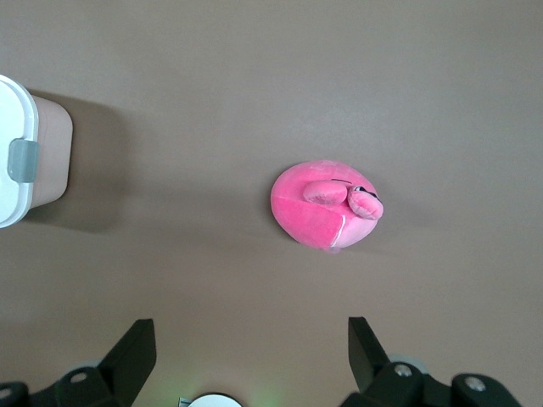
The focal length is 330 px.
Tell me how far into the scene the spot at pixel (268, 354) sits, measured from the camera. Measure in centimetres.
It's roughly 69.7 cm from the lens.

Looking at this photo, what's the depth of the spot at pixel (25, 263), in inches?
About 26.9 in from the camera.

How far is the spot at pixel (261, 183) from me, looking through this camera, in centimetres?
The spot at pixel (261, 183) sits about 64.1 cm away.

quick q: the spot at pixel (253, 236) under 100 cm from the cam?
Yep

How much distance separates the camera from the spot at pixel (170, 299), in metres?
Estimated at 0.685 m.

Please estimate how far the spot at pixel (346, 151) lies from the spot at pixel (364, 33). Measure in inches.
Somewhere around 8.4 in.

